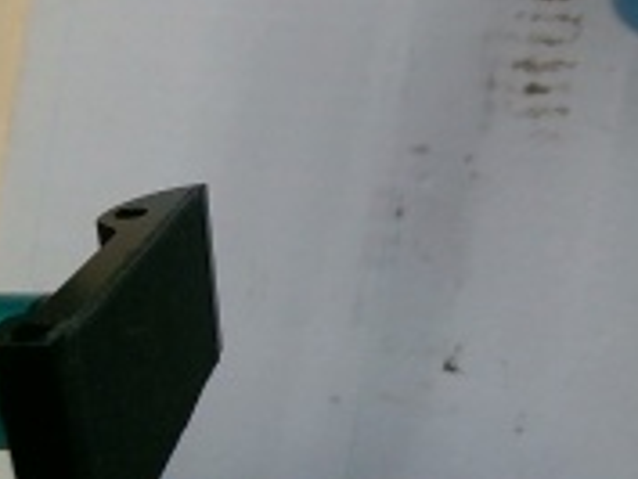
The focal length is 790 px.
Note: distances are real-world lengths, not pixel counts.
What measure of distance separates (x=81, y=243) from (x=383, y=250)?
15.6cm

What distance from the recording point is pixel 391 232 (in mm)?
373

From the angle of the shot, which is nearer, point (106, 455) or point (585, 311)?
point (106, 455)

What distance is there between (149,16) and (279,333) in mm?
173

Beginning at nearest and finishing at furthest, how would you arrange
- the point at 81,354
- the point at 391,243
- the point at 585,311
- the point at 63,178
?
the point at 81,354 → the point at 585,311 → the point at 391,243 → the point at 63,178

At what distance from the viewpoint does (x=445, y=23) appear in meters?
0.37

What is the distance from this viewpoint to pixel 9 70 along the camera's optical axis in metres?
0.45

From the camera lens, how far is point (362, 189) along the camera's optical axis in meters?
0.38

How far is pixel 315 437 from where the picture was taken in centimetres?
38.2

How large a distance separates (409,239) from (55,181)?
0.607 feet

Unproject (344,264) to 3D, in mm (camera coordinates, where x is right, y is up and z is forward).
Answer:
(13, -12, 379)

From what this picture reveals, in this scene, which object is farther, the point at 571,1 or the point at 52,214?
the point at 52,214

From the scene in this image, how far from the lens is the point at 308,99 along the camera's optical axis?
15.16 inches

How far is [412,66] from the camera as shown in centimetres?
37.1

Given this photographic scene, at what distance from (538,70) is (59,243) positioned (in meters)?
0.26

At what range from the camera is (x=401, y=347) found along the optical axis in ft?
1.22

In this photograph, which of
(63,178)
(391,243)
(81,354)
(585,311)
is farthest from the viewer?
(63,178)

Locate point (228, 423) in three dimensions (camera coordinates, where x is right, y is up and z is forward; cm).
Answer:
(-4.2, -8.9, 39.4)

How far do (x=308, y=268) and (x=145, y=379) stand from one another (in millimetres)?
295

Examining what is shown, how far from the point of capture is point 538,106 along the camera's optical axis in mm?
355

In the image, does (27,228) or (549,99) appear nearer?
(549,99)

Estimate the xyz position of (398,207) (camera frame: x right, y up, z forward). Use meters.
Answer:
(0.039, 0.016, 0.372)

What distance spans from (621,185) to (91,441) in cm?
31.4
